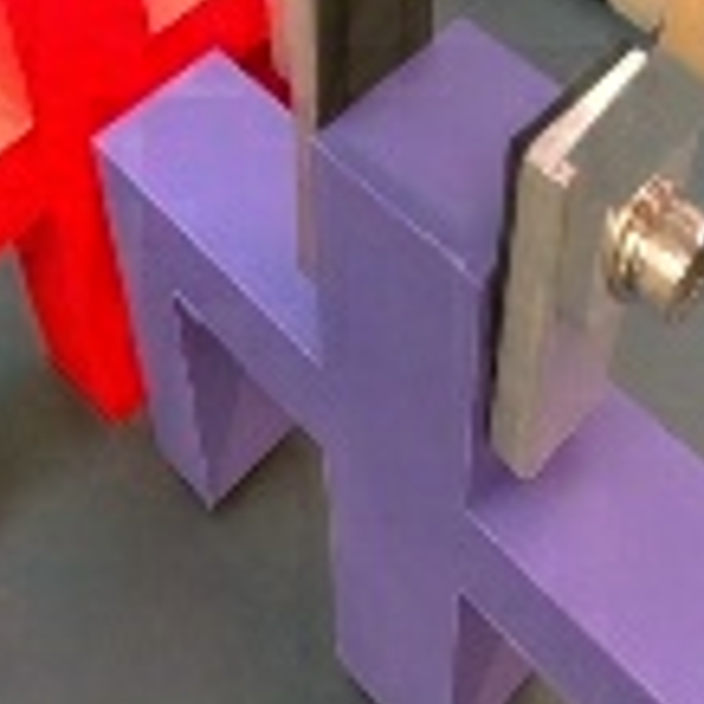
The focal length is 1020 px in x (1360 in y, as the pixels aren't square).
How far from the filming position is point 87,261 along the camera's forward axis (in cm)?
23.0

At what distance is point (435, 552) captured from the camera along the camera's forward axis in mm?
173

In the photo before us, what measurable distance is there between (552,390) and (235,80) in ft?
0.352

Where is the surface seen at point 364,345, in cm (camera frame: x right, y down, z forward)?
(0.2, 0.0, 16.3)

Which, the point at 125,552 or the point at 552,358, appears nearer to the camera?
the point at 552,358

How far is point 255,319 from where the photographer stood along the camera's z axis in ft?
0.623

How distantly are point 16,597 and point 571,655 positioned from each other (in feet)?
0.435

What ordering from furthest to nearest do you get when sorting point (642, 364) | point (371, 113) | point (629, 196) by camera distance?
point (642, 364)
point (371, 113)
point (629, 196)

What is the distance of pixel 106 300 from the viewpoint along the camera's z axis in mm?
239

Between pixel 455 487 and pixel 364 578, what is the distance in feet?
0.154

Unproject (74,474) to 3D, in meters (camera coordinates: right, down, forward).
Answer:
(-0.067, 0.023, 0.247)

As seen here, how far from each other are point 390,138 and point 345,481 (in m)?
0.057

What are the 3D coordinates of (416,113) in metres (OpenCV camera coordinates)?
(0.010, -0.026, 0.153)

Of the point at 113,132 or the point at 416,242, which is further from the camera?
the point at 113,132

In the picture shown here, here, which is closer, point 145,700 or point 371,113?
point 371,113

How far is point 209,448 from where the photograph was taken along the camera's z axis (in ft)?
0.745

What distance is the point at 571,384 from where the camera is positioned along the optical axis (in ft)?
0.477

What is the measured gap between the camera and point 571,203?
0.395 feet

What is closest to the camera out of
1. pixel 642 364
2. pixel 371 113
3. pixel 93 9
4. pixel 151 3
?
pixel 371 113

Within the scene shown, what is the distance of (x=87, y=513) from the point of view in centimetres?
24.0

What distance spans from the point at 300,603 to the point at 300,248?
0.070 m

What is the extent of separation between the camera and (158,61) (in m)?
0.226

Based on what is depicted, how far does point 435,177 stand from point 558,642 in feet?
0.187
